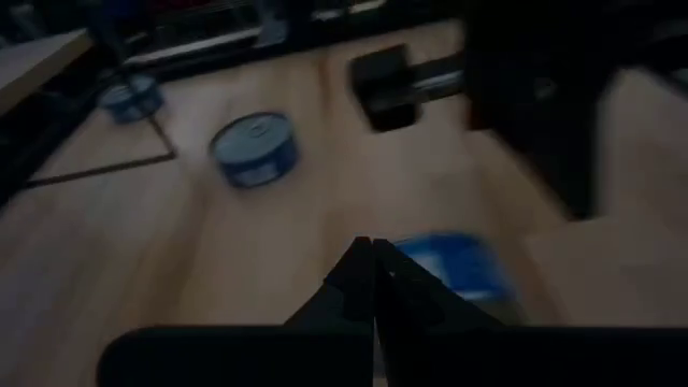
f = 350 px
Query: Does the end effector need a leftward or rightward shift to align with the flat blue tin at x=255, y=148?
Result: Left.
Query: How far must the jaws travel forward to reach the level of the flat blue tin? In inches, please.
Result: 8.8 inches.
